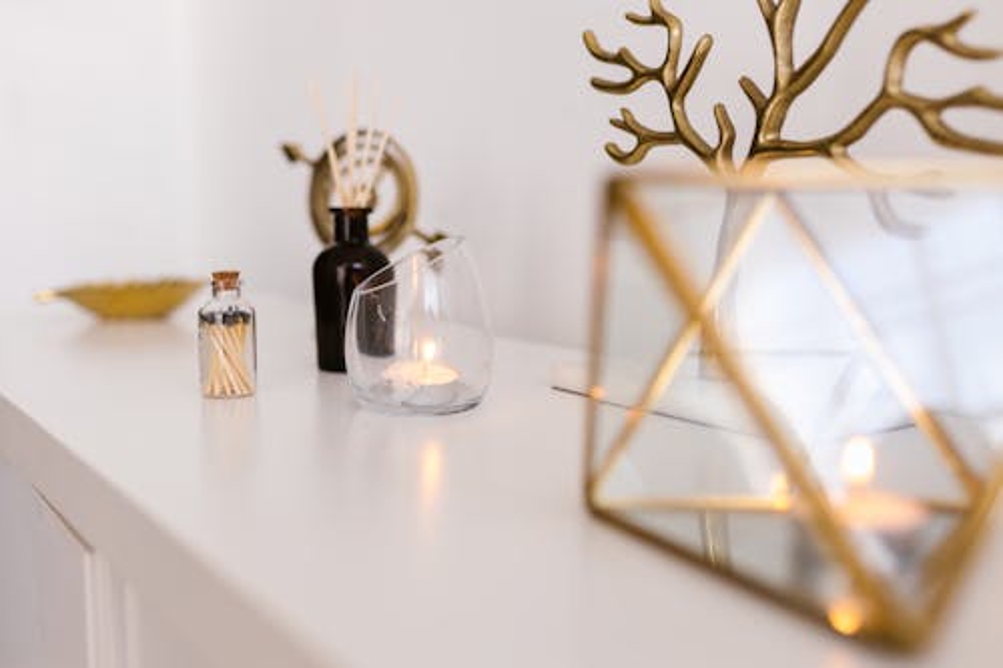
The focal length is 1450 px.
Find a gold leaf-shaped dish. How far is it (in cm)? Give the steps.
Location: (127, 297)
Edges: (37, 299), (203, 283)
Size in pixels = √((203 − 37)² + (299 − 283)²) = 167 px
True size ≈ 13.0 cm
Distance from the camera = focal length × true size ÷ size in pixels = 1450 × 13.0 ÷ 167 = 112.9 cm
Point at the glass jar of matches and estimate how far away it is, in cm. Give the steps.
Location: (227, 340)
Edges: (225, 271), (227, 398)
Size in pixels = √((227 − 225)² + (398 − 271)²) = 127 px
True size ≈ 7.1 cm
Distance from the camera = focal length × true size ÷ size in pixels = 1450 × 7.1 ÷ 127 = 81.1 cm
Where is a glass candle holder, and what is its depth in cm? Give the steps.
Location: (420, 334)
Edges: (402, 412), (444, 239)
Size in pixels = √((444 − 402)² + (412 − 239)²) = 178 px
True size ≈ 9.5 cm
Distance from the camera = focal length × true size ÷ size in pixels = 1450 × 9.5 ÷ 178 = 77.4 cm
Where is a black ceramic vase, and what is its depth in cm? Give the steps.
Location: (342, 281)
Edges: (321, 370), (358, 209)
Size in pixels = √((358 − 321)² + (370 − 209)²) = 165 px
True size ≈ 10.0 cm
Distance from the camera = focal length × true size ÷ size in pixels = 1450 × 10.0 ÷ 165 = 87.9 cm
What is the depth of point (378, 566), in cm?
57.8
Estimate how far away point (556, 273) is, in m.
1.031
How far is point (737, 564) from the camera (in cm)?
55.9
